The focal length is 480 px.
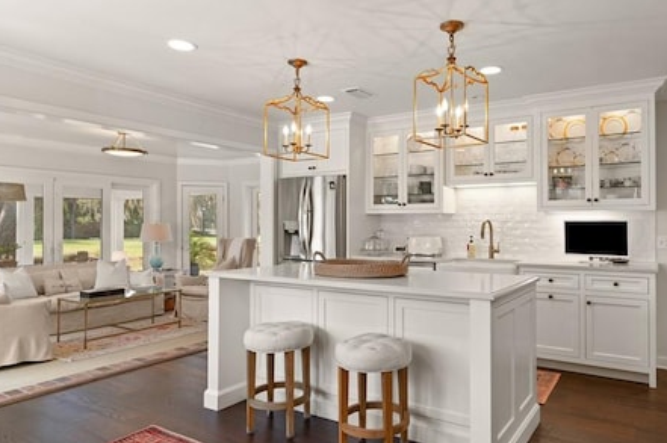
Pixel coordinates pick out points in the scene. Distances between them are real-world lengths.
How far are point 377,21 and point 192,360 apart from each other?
11.5 feet

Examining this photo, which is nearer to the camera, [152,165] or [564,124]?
[564,124]

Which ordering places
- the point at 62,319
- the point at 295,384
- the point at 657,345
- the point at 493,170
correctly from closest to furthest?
the point at 295,384 → the point at 657,345 → the point at 493,170 → the point at 62,319

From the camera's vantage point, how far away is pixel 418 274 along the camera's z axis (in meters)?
3.13

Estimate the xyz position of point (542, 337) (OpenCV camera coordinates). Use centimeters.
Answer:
(187, 104, 410)

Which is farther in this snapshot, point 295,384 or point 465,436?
point 295,384

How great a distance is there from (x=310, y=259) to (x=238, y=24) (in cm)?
286

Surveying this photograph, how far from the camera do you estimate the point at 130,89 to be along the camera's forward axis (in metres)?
4.39

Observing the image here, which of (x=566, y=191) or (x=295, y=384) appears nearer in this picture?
(x=295, y=384)

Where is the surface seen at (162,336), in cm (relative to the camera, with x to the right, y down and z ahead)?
(-190, 130, 571)

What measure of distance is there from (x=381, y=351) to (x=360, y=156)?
3.26m

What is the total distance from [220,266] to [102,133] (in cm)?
263

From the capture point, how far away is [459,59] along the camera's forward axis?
135 inches

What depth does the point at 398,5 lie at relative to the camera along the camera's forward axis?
2.63 m

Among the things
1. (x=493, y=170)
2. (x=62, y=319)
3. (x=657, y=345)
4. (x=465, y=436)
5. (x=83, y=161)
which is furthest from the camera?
(x=83, y=161)

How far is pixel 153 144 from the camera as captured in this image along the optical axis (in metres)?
7.90

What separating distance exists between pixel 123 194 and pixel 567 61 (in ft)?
25.2

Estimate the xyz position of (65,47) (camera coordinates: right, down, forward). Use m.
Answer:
(-1.82, -1.20, 3.56)

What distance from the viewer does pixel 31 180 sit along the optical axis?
7754 millimetres

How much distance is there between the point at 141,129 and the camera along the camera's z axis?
4490mm

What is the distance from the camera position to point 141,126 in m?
4.49

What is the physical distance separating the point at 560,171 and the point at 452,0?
2.38 metres

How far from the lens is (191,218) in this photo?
9.67 metres
